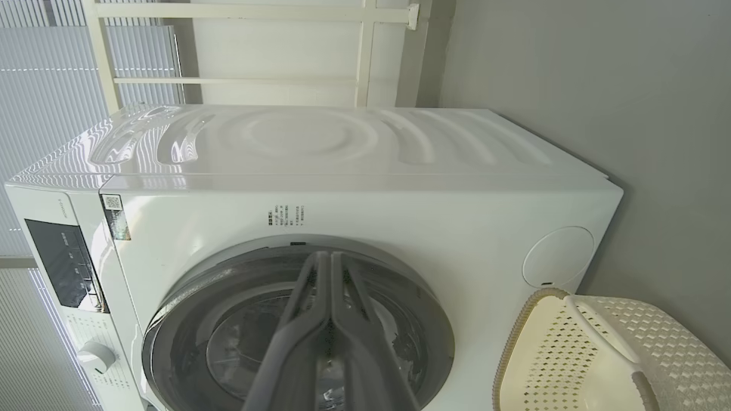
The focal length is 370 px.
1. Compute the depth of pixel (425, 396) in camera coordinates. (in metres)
0.612 m.
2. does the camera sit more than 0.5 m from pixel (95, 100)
Yes.
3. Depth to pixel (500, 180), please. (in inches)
19.7 in.
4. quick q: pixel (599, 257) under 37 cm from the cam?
No.
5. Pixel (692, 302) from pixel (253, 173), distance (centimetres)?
53.0 cm.
